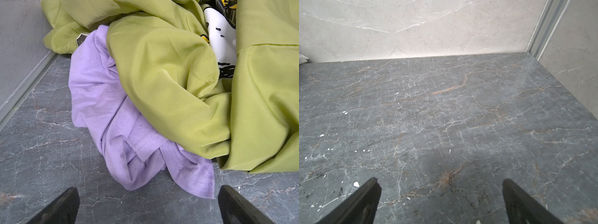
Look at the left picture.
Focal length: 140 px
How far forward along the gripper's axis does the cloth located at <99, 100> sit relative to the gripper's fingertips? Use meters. approximately 0.11 m
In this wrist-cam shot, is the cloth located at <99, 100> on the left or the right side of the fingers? left
